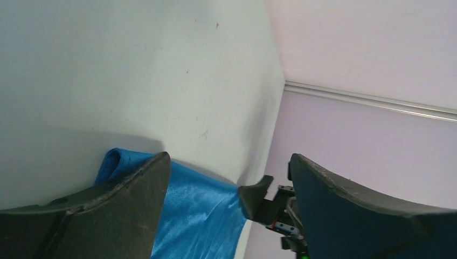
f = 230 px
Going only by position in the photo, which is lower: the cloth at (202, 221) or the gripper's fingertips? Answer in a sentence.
In the photo, the cloth at (202, 221) appears lower than the gripper's fingertips.

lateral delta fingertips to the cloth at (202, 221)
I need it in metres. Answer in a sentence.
Compared with the fingertips, the cloth at (202, 221) sits off to the side by 0.029 metres left.

